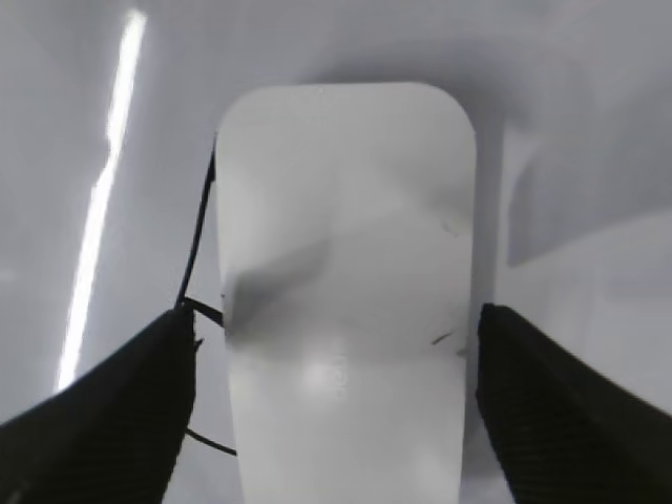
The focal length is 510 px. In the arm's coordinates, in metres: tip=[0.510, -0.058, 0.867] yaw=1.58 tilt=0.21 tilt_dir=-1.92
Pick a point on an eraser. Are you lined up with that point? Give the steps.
Eraser: at (341, 285)
Going straight down, the gripper lands at: (335, 335)
Offset right in the picture ≈ 0.002 m
Offset up in the picture ≈ 0.013 m
Picture right, in the arm's axes = (cos(yaw), sin(yaw)) = (cos(1.58), sin(1.58)) = (-0.009, 1.000)
Picture up, in the arm's axes = (-sin(yaw), cos(yaw)) = (-1.000, -0.009)
Move = offset right · picture right + offset up · picture up = 0.002 · (-0.009, 1.000) + 0.013 · (-1.000, -0.009) = (-0.013, 0.002) m
New position = tip + move = (0.510, -0.058) + (-0.013, 0.002) = (0.497, -0.056) m
Distance to move = √((-0.013)² + 0.002²) = 0.013 m
Lined up (within 0.02 m)? 0.013 < 0.02, so yes
